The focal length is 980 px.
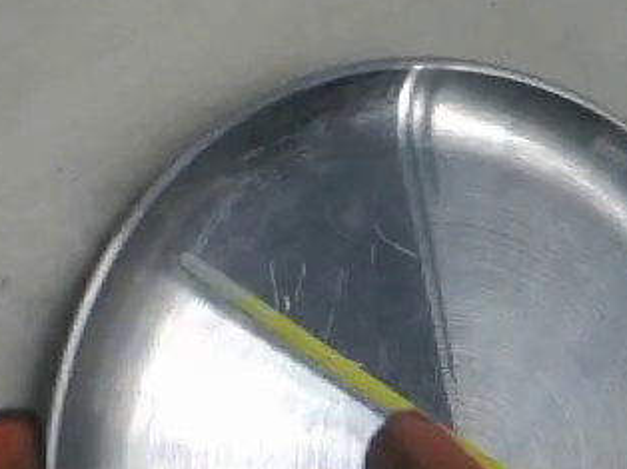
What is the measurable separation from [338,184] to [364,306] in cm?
3.8

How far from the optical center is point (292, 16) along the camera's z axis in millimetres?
319

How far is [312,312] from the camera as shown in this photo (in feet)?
0.97

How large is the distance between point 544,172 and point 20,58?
0.17m

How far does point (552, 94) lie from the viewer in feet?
1.07

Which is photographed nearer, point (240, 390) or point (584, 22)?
point (240, 390)

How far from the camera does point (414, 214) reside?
316mm

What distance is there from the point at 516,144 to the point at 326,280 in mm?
81

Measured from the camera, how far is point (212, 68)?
30.5cm

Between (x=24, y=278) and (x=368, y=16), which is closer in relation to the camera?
(x=24, y=278)

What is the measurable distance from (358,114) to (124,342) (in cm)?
10.2

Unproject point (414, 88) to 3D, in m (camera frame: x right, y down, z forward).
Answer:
(0.032, -0.047, 0.318)

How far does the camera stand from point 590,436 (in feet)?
1.07

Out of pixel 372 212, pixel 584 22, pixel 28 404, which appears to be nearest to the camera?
pixel 28 404

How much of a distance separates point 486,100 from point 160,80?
106mm

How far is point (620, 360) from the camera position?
0.34 m

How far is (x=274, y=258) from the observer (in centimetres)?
29.3

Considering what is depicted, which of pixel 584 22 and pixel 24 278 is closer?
pixel 24 278

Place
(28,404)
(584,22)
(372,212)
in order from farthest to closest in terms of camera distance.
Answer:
1. (584,22)
2. (372,212)
3. (28,404)

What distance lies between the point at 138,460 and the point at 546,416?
13.4cm

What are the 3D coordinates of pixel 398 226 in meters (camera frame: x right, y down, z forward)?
(0.026, -0.003, 0.313)

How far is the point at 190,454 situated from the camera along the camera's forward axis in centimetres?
27.1

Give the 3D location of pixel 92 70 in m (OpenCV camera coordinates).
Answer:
(-0.066, -0.049, 0.289)
